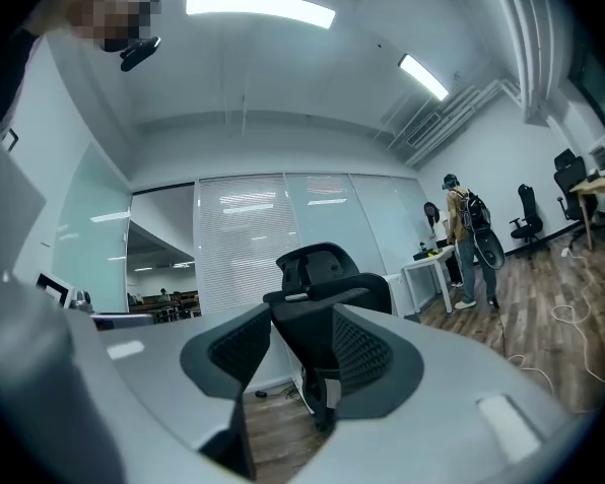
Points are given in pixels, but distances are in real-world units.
How far is it from point (234, 162) over to point (309, 118)? Don't use digits. One hundred fifty-eight centimetres
Judge whether point (234, 162) lies more than 400 centimetres away from the camera. (yes/no) No
What's the range from the camera to point (377, 207)? Don't use digits. Two hundred twenty-one centimetres
Need depth of point (387, 105) from the camera. Don't use digits. One hundred eighty-nine centimetres
How far back from the lens is point (420, 234)? Don't use digits. Two hundred thirty-six centimetres
Give the 3D distance separating point (377, 207) and point (273, 238). Don't use digits. One hundred sixty-five centimetres
Who is nearer to the camera, point (309, 118) or point (243, 202)? Point (243, 202)
